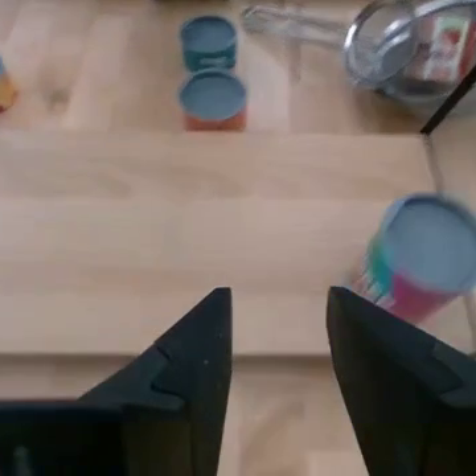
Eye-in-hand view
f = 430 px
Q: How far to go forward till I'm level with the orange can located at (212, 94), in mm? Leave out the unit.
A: 324
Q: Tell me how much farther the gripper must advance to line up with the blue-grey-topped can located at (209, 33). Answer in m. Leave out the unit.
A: 0.426
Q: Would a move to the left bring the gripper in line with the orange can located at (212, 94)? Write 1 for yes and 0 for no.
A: 1
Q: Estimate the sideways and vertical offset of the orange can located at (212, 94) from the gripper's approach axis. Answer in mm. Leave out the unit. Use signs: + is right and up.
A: (-42, 42)
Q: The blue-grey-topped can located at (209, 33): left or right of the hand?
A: left
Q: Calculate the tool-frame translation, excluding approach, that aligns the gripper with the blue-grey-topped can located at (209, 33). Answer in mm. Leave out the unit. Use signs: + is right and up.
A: (-51, 103)
